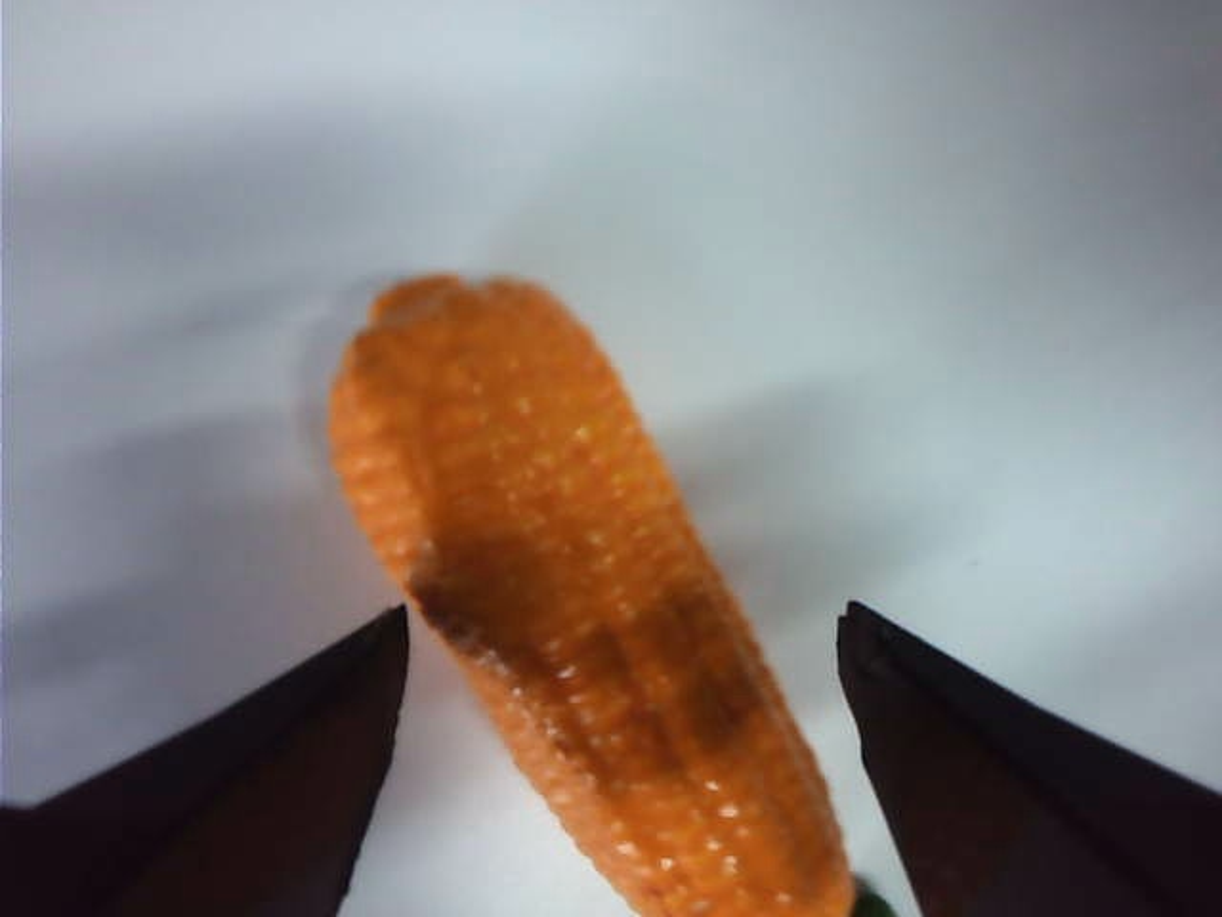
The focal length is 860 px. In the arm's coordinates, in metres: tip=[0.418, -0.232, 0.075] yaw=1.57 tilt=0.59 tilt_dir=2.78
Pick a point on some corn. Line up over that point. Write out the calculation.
Corn: at (575, 614)
Spot straight below the gripper: (623, 635)
Offset right in the picture ~ -0.007 m
Offset up in the picture ~ 0.003 m
Picture right, in the arm's axes = (cos(yaw), sin(yaw)) = (cos(1.57), sin(1.57)) = (0.001, 1.000)
Picture up, in the arm's axes = (-sin(yaw), cos(yaw)) = (-1.000, 0.001)
Move = offset right * picture right + offset up * picture up = -0.007 * (0.001, 1.000) + 0.003 * (-1.000, 0.001) = (-0.003, -0.007) m
New position = tip + move = (0.418, -0.232) + (-0.003, -0.007) = (0.415, -0.239) m
Distance to move = sqrt((-0.003)**2 + (-0.007)**2) = 0.008 m
Lined up to begin with (within 0.02 m)? 0.008 < 0.02, so yes
